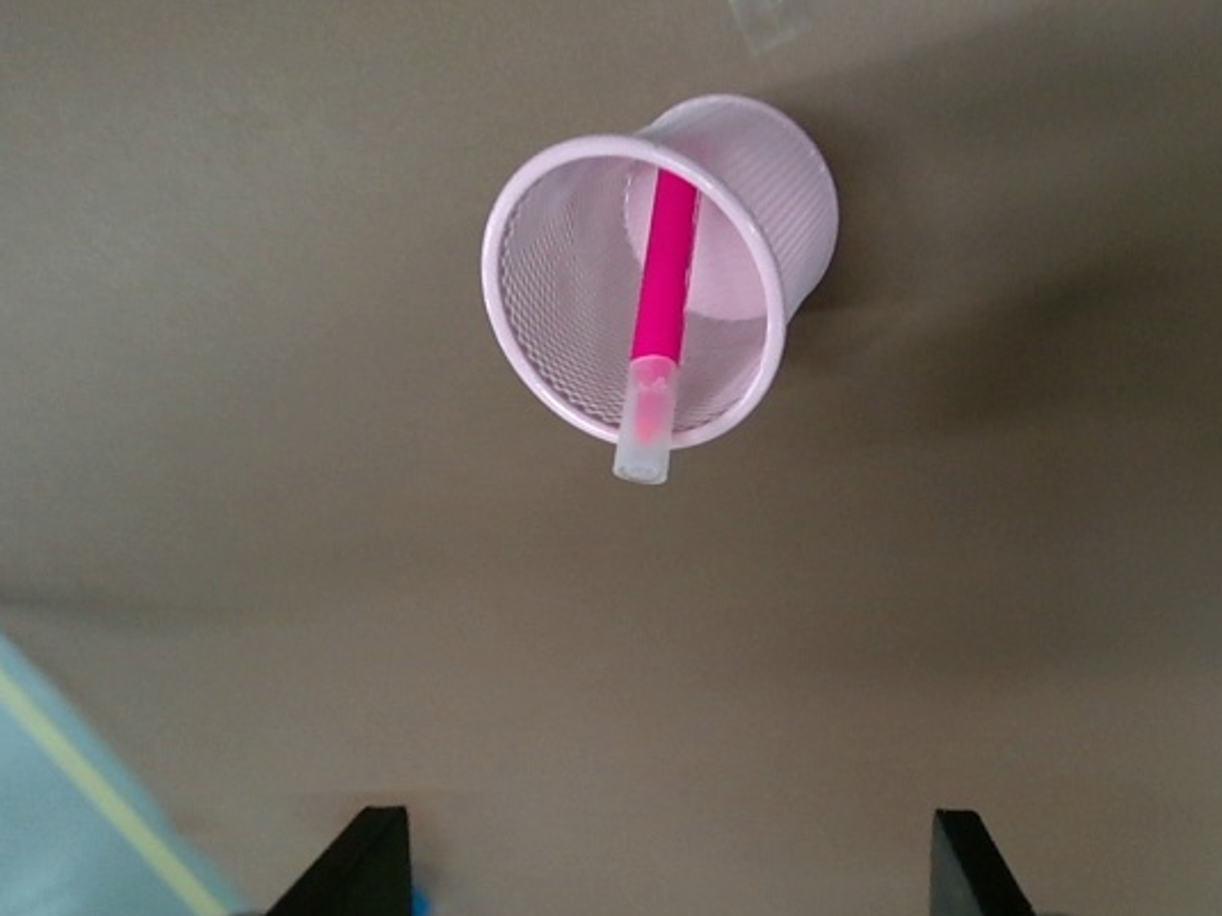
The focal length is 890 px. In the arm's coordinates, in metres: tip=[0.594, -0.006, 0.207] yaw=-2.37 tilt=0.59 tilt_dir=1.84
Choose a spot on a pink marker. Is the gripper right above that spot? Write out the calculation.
Pink marker: pixel (665, 291)
Where the gripper would land: (872, 355)
Gap right in the image ≈ -0.053 m
Gap up in the image ≈ 0.046 m
Image right, in the arm's axes = (cos(yaw), sin(yaw)) = (cos(-2.37), sin(-2.37)) = (-0.717, -0.697)
Image up, in the arm's axes = (-sin(yaw), cos(yaw)) = (0.697, -0.717)
Move = gap right · image right + gap up · image up = -0.053 · (-0.717, -0.697) + 0.046 · (0.697, -0.717) = (0.070, 0.004) m
Goal = tip + move = (0.594, -0.006) + (0.070, 0.004) = (0.664, -0.002) m
Length of the move = √(0.070² + 0.004²) = 0.070 m
Lined up (within 0.02 m)? 0.070 ≥ 0.02, so no
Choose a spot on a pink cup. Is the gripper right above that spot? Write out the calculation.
Pink cup: pixel (743, 218)
Where the gripper would land: (872, 355)
Gap right in the image ≈ -0.019 m
Gap up in the image ≈ 0.078 m
Image right, in the arm's axes = (cos(yaw), sin(yaw)) = (cos(-2.37), sin(-2.37)) = (-0.717, -0.697)
Image up, in the arm's axes = (-sin(yaw), cos(yaw)) = (0.697, -0.717)
Move = gap right · image right + gap up · image up = -0.019 · (-0.717, -0.697) + 0.078 · (0.697, -0.717) = (0.068, -0.043) m
Goal = tip + move = (0.594, -0.006) + (0.068, -0.043) = (0.662, -0.049) m
Length of the move = √(0.068² + (-0.043)²) = 0.080 m
Lined up (within 0.02 m)? 0.080 ≥ 0.02, so no
